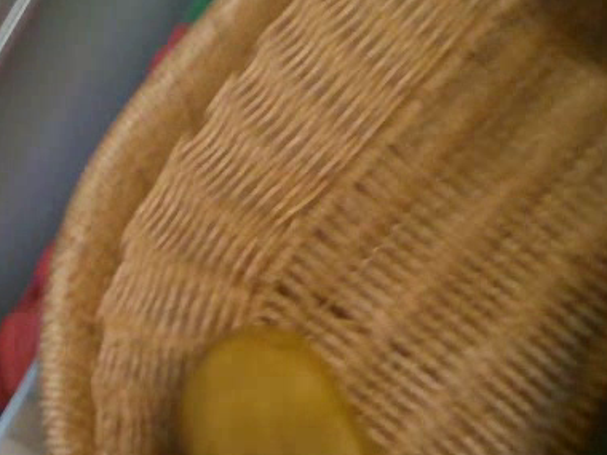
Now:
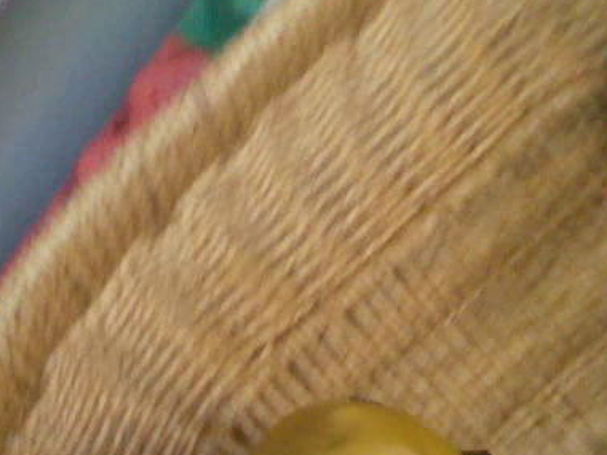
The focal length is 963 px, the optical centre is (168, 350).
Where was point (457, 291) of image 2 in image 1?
[444, 156]
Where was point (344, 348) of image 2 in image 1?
[358, 212]
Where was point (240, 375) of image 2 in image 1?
[276, 244]
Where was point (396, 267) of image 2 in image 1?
[392, 145]
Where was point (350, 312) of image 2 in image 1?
[359, 184]
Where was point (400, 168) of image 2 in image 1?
[385, 67]
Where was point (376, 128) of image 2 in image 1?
[362, 36]
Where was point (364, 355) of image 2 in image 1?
[375, 215]
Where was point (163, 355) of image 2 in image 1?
[212, 233]
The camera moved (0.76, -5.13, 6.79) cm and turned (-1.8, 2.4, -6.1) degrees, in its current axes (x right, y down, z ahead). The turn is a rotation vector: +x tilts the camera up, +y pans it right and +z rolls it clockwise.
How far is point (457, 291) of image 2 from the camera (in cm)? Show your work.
Match in image 1: (444, 156)
Lens distortion: small
Without the rotation = (444, 156) rotated by (1.8, -2.4, 6.1) degrees = (423, 155)
Shift in y = 155 - 291 = -136 px
Pixels from centre = 155 - 350 = -195 px
Depth = (focal length * move down - pixels from centre * move ahead) / shift = (963 * (-5.13) - (-195) * 6.79) / (-136) = (-4940.19 - (-1324.05)) / (-136) = -3616.14 / (-136) = 26.6 cm
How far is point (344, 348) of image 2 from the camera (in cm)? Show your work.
Match in image 1: (358, 212)
Lens distortion: small
Without the rotation = (358, 212) rotated by (1.8, -2.4, 6.1) degrees = (332, 201)
Shift in y = 201 - 348 = -147 px
Pixels from centre = 201 - 350 = -149 px
Depth = (focal length * move down - pixels from centre * move ahead) / shift = (963 * (-5.13) - (-149) * 6.79) / (-147) = (-4940.19 - (-1011.71)) / (-147) = -3928.48 / (-147) = 26.7 cm
